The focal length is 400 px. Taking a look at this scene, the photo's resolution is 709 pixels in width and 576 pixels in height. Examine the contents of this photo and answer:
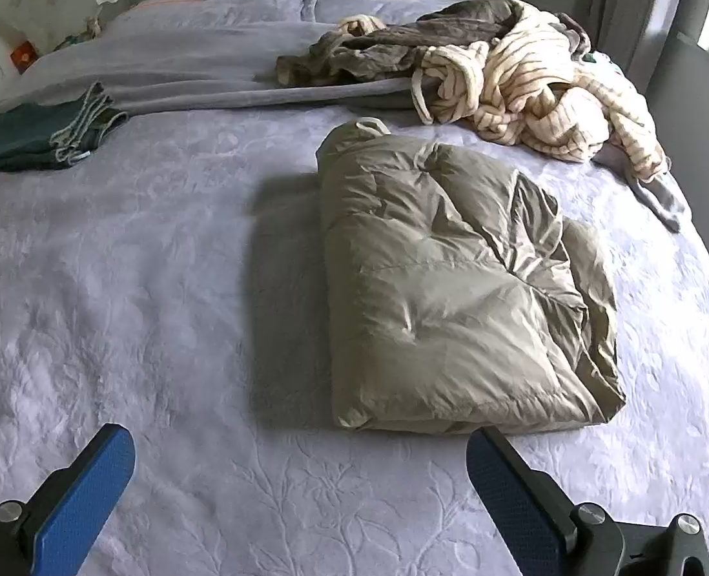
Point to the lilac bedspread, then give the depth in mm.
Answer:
(101, 324), 364 mm

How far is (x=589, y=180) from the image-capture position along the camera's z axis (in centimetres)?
61.6

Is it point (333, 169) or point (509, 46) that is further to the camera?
point (509, 46)

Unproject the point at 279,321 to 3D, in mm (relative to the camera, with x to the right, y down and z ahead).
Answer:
(-76, 34, 401)

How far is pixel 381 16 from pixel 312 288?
1.044 metres

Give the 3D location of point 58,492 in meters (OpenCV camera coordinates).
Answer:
(-0.066, 0.047, 0.063)

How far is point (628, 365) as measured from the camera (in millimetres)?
404

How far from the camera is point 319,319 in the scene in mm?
407

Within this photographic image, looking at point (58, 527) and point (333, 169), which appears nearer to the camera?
point (58, 527)

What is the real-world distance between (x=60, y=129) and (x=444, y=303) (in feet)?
2.245

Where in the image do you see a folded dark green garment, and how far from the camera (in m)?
(30,143), 0.502 m

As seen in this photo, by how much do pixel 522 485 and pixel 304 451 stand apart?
0.893 ft

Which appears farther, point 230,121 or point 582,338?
point 230,121

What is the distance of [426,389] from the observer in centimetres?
27.6

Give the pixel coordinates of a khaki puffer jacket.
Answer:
[456, 292]

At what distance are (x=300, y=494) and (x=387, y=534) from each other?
81 mm

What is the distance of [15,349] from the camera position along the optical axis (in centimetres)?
32.8

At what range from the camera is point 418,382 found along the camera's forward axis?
0.278 m

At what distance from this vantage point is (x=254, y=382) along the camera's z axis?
35.9 cm

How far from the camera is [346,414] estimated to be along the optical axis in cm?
29.3
